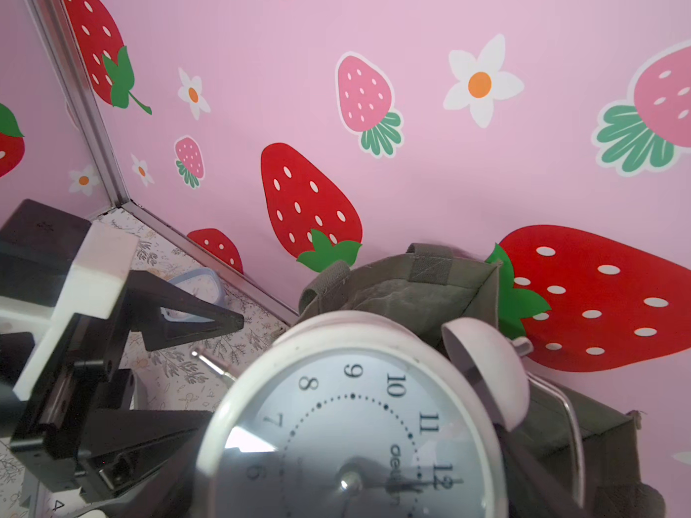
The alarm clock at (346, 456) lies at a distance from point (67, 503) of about 44.7 cm.
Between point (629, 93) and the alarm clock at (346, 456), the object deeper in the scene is point (629, 93).
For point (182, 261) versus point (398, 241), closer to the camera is point (398, 241).
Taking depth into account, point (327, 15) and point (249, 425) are 34.8 cm apart.
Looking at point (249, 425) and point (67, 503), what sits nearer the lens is point (249, 425).
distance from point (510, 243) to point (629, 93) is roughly 14.1 cm
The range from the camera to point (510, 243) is 32.7 cm.
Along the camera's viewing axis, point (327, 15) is 31.6 cm out.
